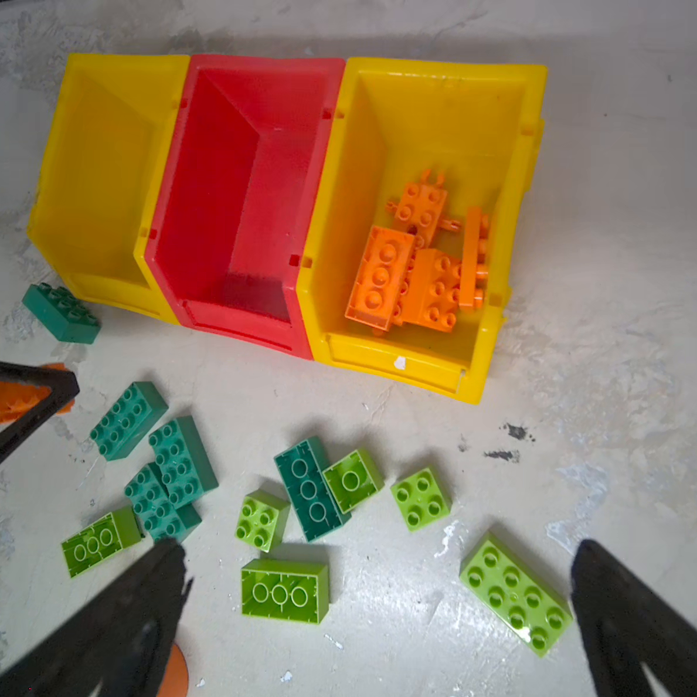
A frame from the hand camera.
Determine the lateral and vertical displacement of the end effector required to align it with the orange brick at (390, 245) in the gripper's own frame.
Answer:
0.5 inches right; 0.9 inches up.
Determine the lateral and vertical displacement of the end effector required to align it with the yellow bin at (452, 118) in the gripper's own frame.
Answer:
2.1 inches right; 3.8 inches up.
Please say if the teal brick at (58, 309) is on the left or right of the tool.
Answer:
Left.
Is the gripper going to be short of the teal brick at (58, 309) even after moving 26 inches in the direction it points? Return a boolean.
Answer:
False
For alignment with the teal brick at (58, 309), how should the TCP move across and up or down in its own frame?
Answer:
11.4 inches left; 1.9 inches down.
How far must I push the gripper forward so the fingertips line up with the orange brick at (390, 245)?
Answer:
8.4 inches.
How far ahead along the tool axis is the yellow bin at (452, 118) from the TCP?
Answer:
9.1 inches.
